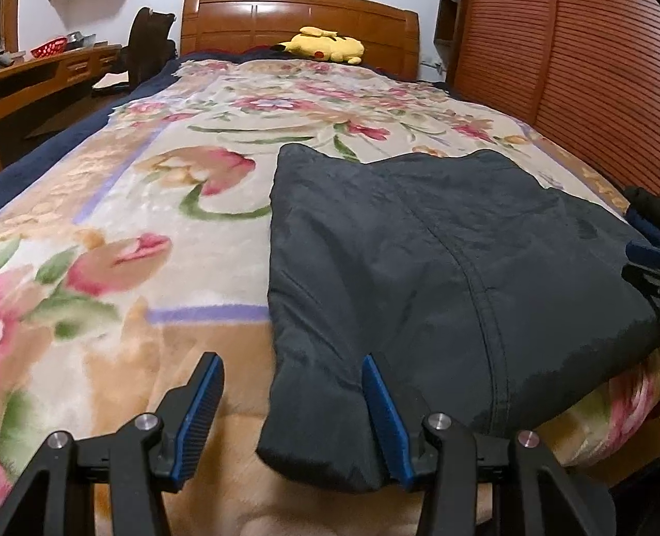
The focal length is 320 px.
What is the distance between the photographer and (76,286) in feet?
0.533

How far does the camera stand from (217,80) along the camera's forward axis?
976mm

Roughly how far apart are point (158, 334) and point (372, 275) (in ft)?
0.376

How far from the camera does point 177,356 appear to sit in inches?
5.31

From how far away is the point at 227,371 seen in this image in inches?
5.26

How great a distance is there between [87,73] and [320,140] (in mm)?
1543

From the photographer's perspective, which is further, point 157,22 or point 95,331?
point 157,22

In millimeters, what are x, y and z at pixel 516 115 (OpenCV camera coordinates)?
(848, -674, 1124)

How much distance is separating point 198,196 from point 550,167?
0.835 meters

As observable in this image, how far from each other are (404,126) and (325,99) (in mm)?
271

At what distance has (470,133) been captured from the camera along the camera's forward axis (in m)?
0.741

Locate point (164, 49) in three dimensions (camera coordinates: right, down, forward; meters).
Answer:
(-0.766, -1.084, 1.124)

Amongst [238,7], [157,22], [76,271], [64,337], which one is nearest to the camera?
[64,337]

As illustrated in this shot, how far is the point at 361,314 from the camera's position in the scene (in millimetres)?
148

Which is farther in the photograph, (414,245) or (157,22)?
(157,22)

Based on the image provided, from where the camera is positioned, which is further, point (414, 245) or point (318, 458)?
point (414, 245)

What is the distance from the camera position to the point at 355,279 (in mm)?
161

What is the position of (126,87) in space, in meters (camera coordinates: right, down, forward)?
(-0.894, -0.843, 1.056)

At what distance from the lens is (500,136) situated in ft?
2.635

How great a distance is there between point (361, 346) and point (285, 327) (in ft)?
0.113

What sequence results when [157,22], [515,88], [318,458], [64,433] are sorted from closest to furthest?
1. [64,433]
2. [318,458]
3. [157,22]
4. [515,88]

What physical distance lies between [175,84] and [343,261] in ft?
3.709

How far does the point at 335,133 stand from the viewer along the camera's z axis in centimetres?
52.0
